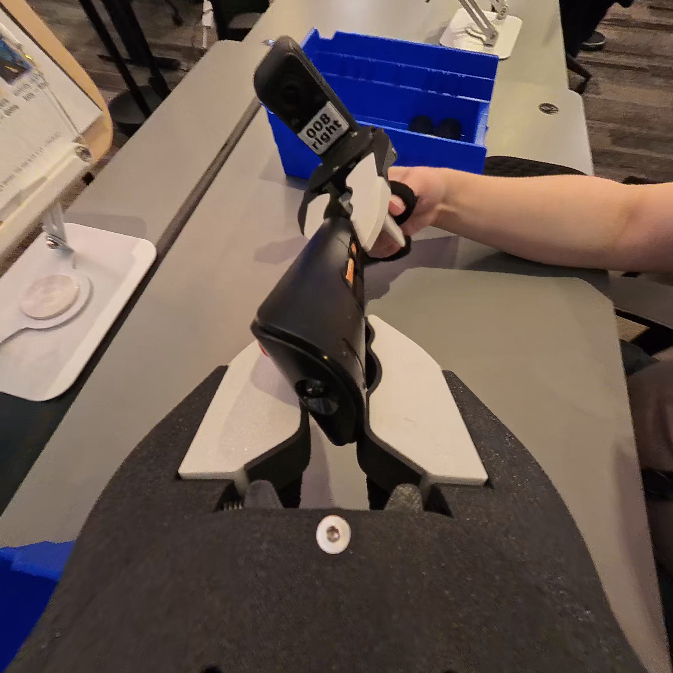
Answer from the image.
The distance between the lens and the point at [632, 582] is 242mm.
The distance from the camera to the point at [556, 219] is 316mm.
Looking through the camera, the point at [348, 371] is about 67mm away.
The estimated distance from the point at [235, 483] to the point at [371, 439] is 33mm.
